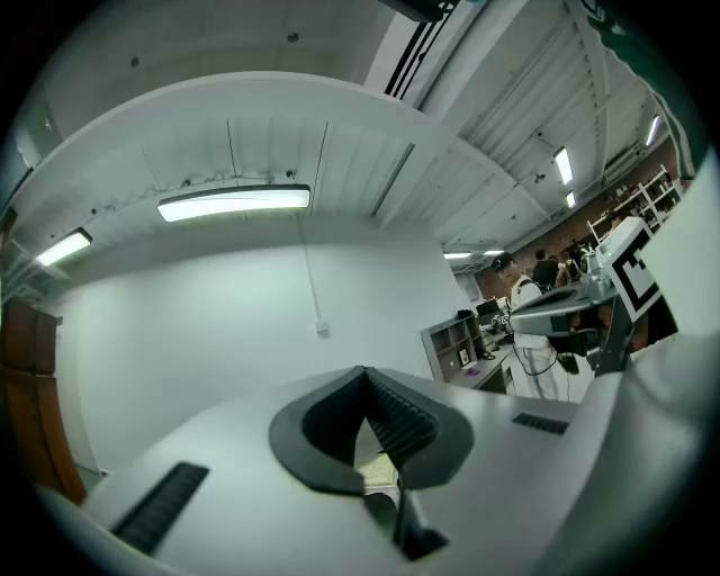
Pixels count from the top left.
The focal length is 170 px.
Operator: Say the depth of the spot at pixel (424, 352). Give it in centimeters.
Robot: 153.0 centimeters.
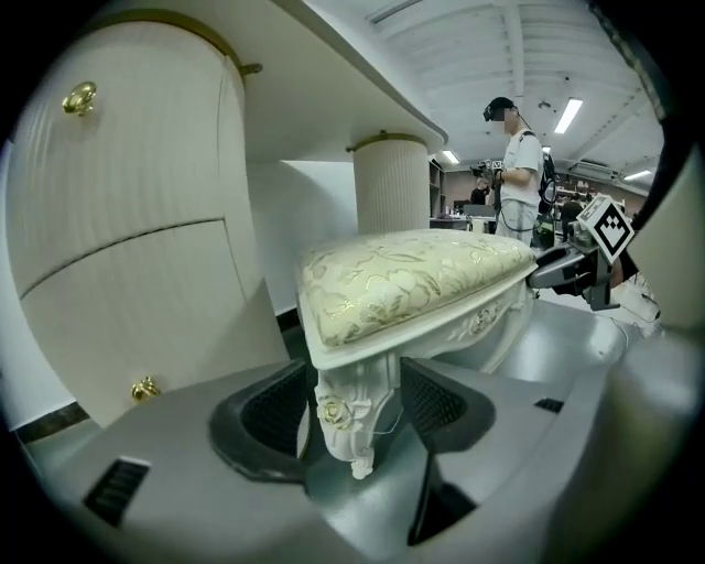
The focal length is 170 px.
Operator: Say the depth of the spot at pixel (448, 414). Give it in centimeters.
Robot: 5.3 centimeters.
